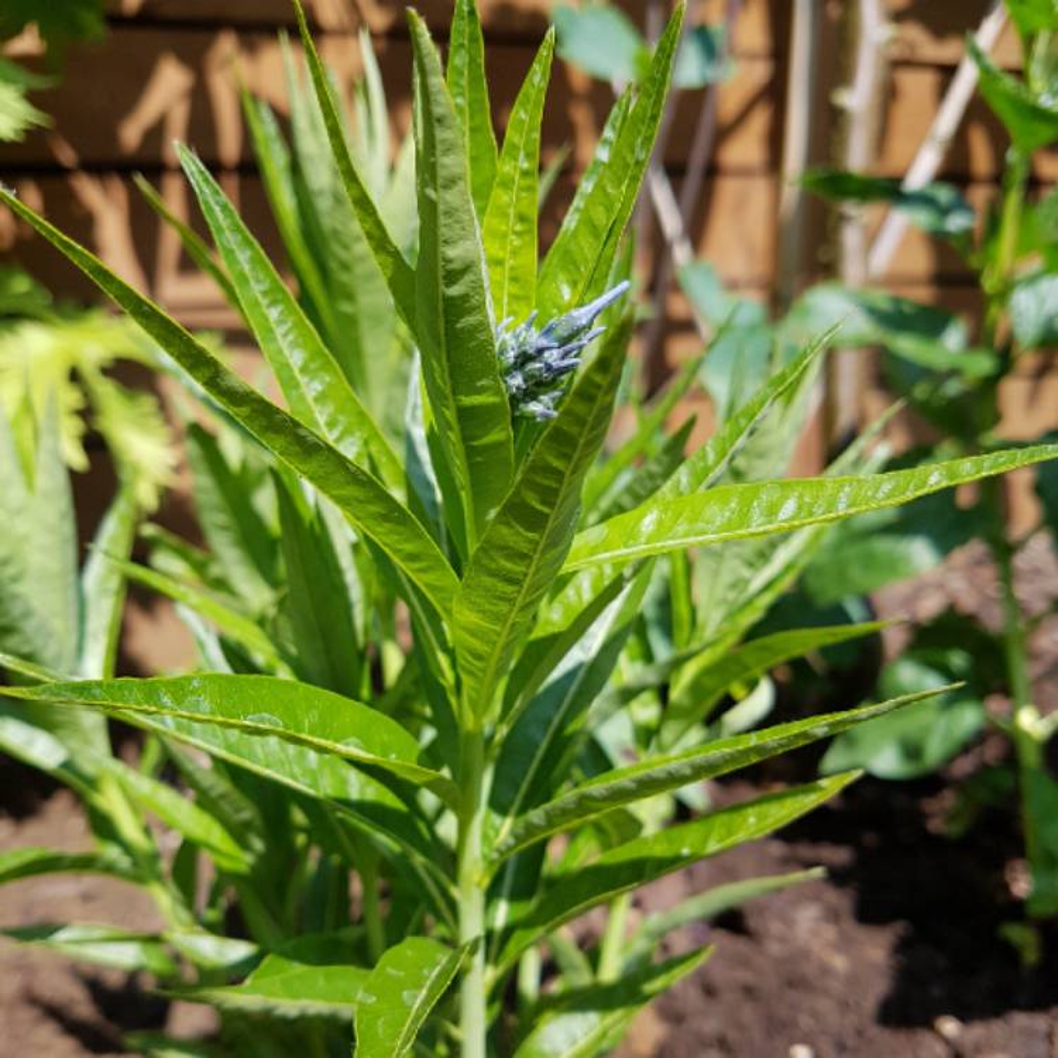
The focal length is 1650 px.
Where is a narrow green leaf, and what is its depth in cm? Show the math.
Pixel: (454, 303)
Edges: (412, 11), (480, 532)
Span in the image = sqrt((480 - 412)^2 + (532 - 11)^2) = 525 px
Actual span ≈ 9.6 cm
Depth = focal length * actual span / span in the image = 1650 * 9.6 / 525 = 30.2 cm
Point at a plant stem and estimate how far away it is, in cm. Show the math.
Pixel: (371, 906)
Edges: (367, 851), (375, 961)
Span in the image = sqrt((375 - 367)^2 + (961 - 851)^2) = 110 px
Actual span ≈ 2.8 cm
Depth = focal length * actual span / span in the image = 1650 * 2.8 / 110 = 42.0 cm
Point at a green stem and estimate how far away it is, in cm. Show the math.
Pixel: (1006, 239)
Edges: (988, 344), (1020, 150)
Span in the image = sqrt((1020 - 988)^2 + (344 - 150)^2) = 197 px
Actual span ≈ 6.7 cm
Depth = focal length * actual span / span in the image = 1650 * 6.7 / 197 = 56.1 cm
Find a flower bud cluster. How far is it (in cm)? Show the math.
Pixel: (546, 354)
Edges: (509, 397), (625, 280)
Span in the image = sqrt((625 - 509)^2 + (397 - 280)^2) = 165 px
Actual span ≈ 3.2 cm
Depth = focal length * actual span / span in the image = 1650 * 3.2 / 165 = 32.0 cm
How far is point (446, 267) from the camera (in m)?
0.297
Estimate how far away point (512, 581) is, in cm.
31.1
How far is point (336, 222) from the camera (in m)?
0.479
